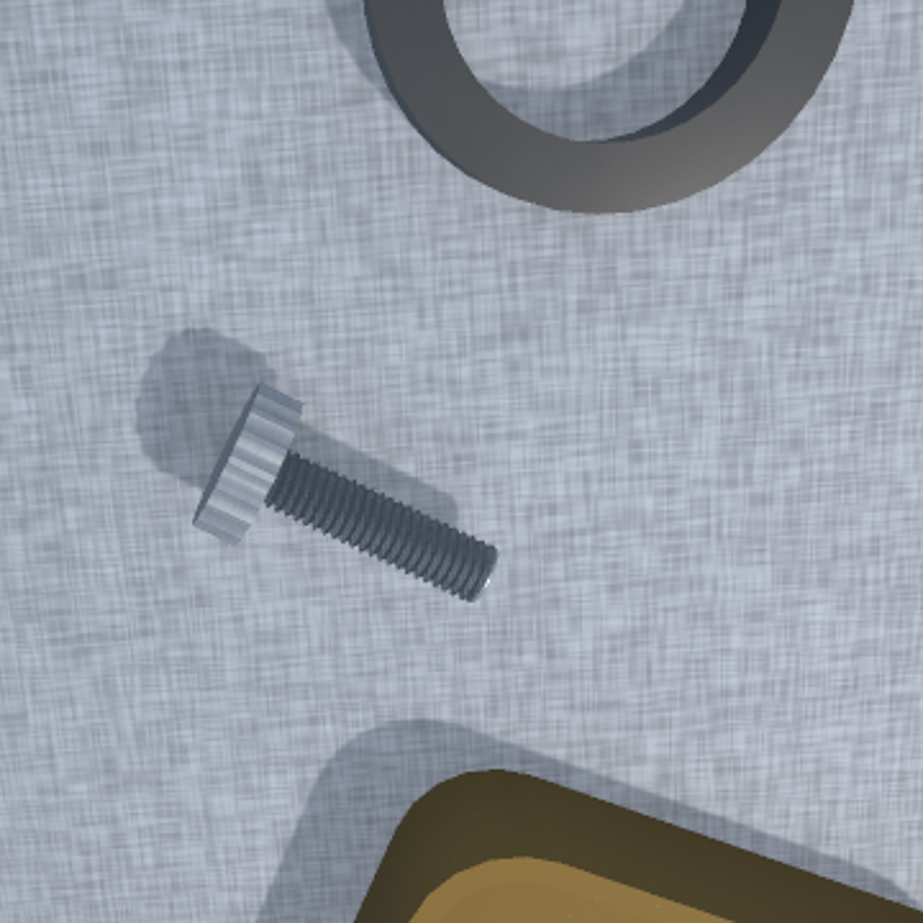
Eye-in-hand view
Prompt: Before approaching the point at (860, 890), how far must I move horizontally and vertically to be lined up, in m? Reply in plain English.
Response: The horizontal and vertical correction to target the point at (860, 890) is 0.137 m right and 0.156 m down.

Prompt: Do you need to move left to be aligned with the bolt?
Response: yes

Prompt: Okay so which is closer to the fingers, the point at (806, 790) or the point at (224, 619)? Reply in plain English.
Response: If you compare the point at (806, 790) and the point at (224, 619), the one nearest the gripper jaws is the point at (224, 619).

Prompt: Distance the end effector must still advance to draw even with the bolt, in m? Reply in plain English.
Response: Ignoring sideways offset, the bolt is ahead of the fingertips along the tool axis by 0.202 m.

